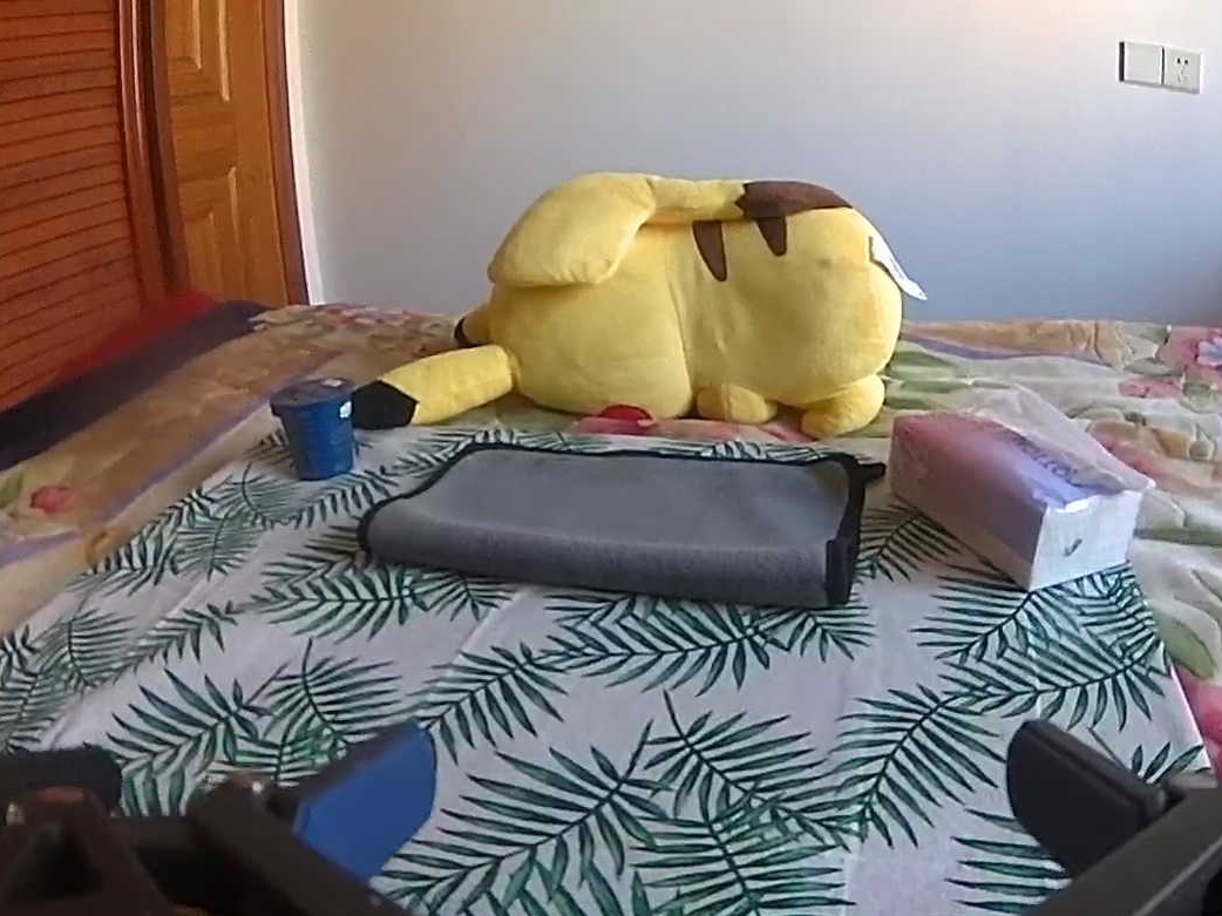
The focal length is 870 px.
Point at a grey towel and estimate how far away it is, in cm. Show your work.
Pixel: (606, 521)
Edges: (365, 518), (859, 532)
Apparent size = √((859 - 365)² + (532 - 518)²) = 494 px
True size ≈ 30.0 cm
Distance = focal length · true size / apparent size = 870 · 30.0 / 494 = 52.8 cm
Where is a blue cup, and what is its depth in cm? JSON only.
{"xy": [313, 409], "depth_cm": 59.6}
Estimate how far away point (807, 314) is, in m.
0.722
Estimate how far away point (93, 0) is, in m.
0.682
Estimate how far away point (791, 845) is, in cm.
30.9
